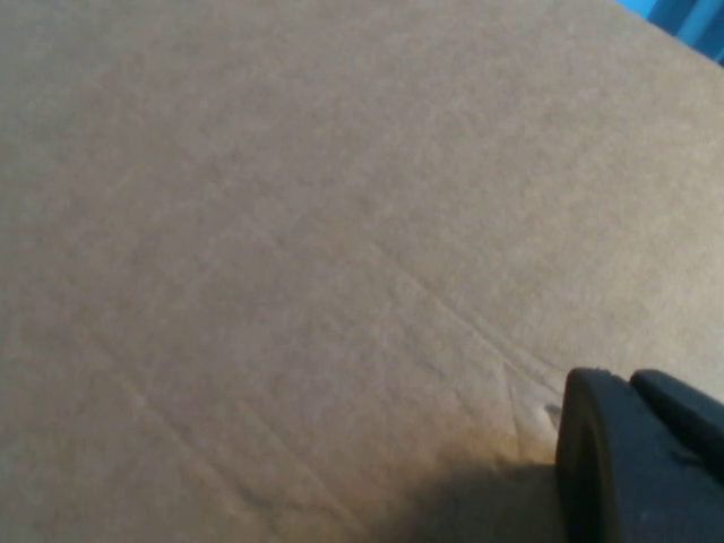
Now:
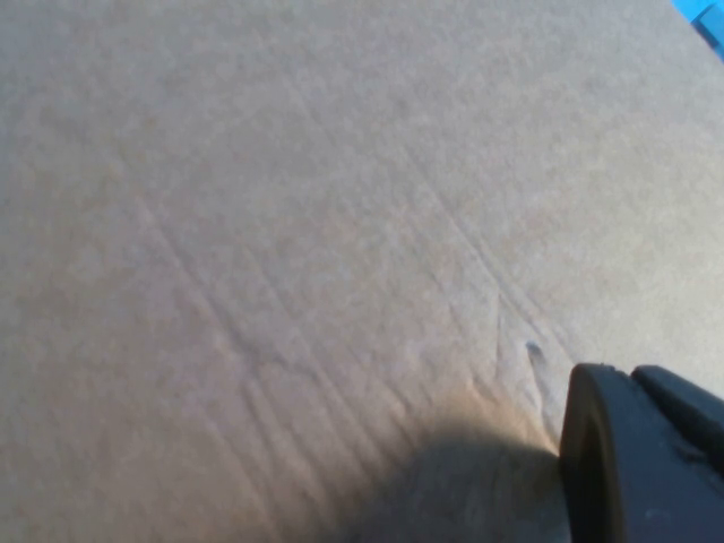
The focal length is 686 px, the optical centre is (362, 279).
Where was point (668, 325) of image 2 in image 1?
[691, 340]
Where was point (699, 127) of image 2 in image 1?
[675, 118]
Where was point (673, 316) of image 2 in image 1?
[695, 328]
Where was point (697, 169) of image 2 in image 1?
[683, 162]
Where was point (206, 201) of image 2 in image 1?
[192, 365]
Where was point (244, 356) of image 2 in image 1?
[260, 512]
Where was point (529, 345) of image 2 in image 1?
[548, 407]
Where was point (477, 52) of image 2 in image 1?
[427, 123]
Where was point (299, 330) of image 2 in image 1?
[308, 468]
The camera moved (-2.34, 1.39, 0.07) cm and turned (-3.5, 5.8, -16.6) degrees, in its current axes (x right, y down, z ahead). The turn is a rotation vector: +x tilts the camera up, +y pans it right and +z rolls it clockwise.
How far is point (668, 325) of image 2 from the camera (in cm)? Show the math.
Same point in image 1: (691, 340)
Lens distortion: small
With the camera's turn undone = (691, 340) rotated by (3.5, -5.8, 16.6) degrees = (585, 374)
Parallax in x = 585 - 668 = -83 px
Pixels from centre = 585 - 362 = 223 px
Depth = (focal length × move right - pixels from centre × move ahead) / parallax = (686 × (-2.34) - 223 × 0.07) / (-83) = (-1605.24 - 15.61) / (-83) = -1620.85 / (-83) = 19.5 cm
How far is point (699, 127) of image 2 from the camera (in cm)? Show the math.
Same point in image 1: (675, 118)
Lens distortion: small
With the camera's turn undone = (675, 118) rotated by (3.5, -5.8, 16.6) degrees = (636, 166)
Parallax in x = 636 - 699 = -63 px
Pixels from centre = 636 - 362 = 274 px
Depth = (focal length × move right - pixels from centre × move ahead) / parallax = (686 × (-2.34) - 274 × 0.07) / (-63) = (-1605.24 - 19.18) / (-63) = -1624.42 / (-63) = 25.8 cm
